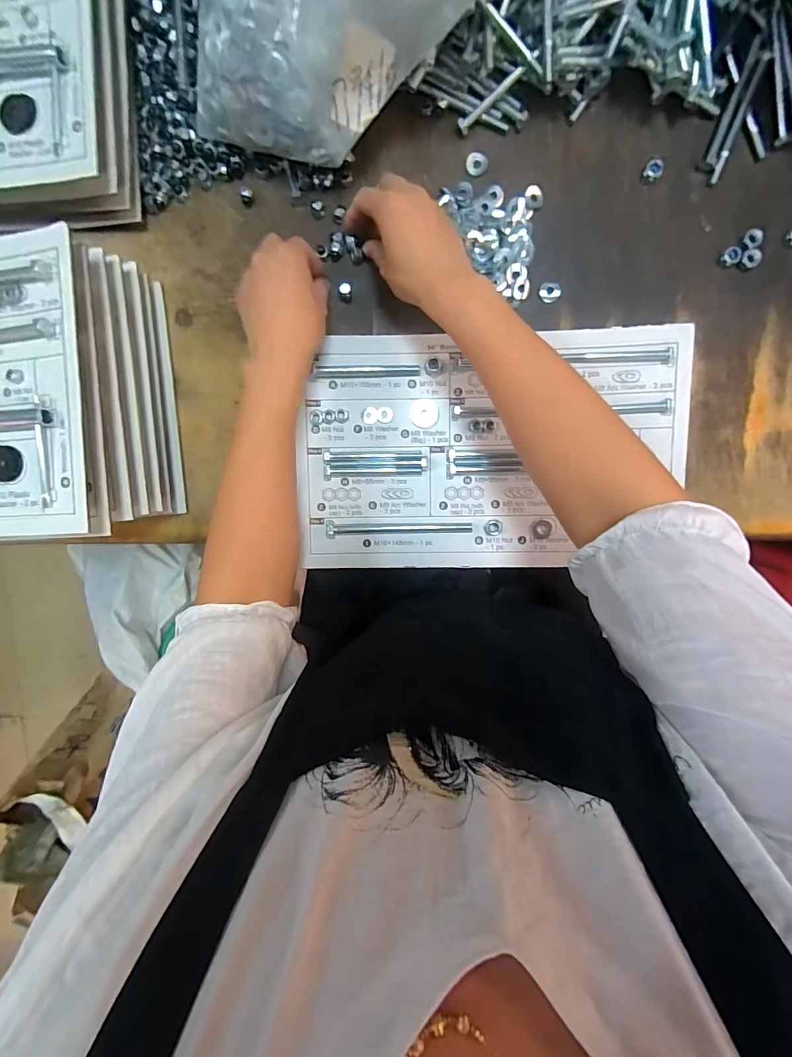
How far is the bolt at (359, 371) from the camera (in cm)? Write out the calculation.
Edges: (312, 372), (420, 371)
True span ≈ 11.1 cm
Span in pixels = √((420 − 312)² + (372 − 371)²) = 108 px
Focal length ≈ 410 px
Distance = focal length × true span ÷ span in pixels = 410 × 11.1 ÷ 108 = 42.1 cm
